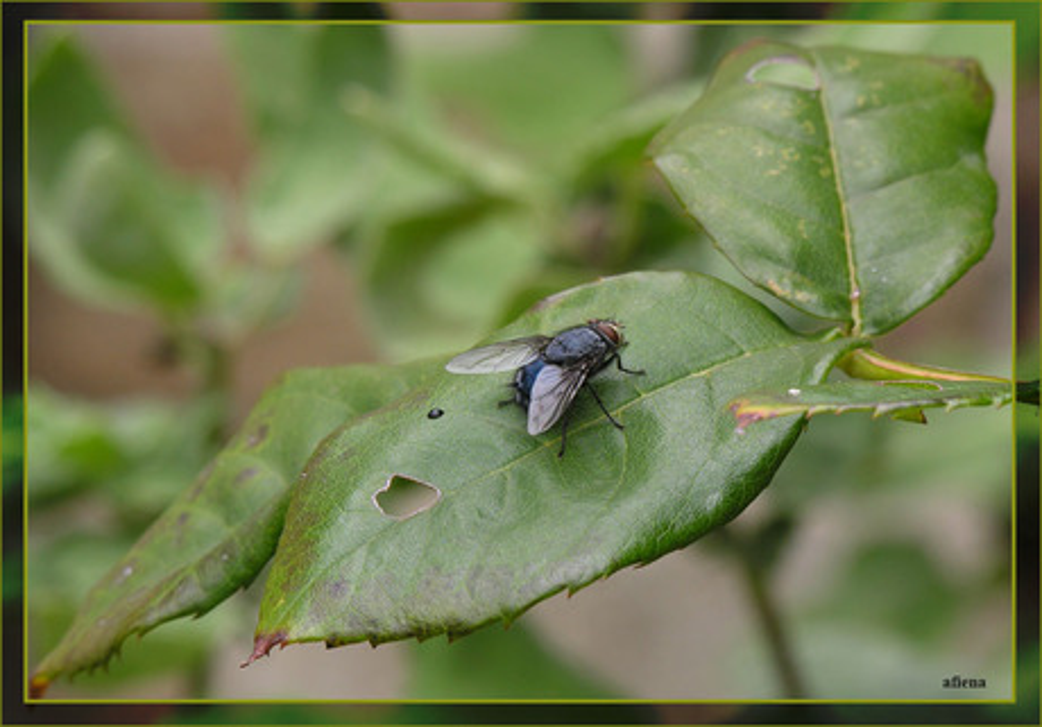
depth to the green leaf located at (524, 479): 12.6 cm
distance between the green leaf located at (524, 479) and the fly located at (551, 370): 1.5 cm
distance camera to the fly located at (551, 370): 14.0 cm
distance camera to pixel (297, 567): 12.2 cm
pixel (793, 243) depth estimate: 14.1 cm
pixel (635, 340) distance to camera: 13.1 cm
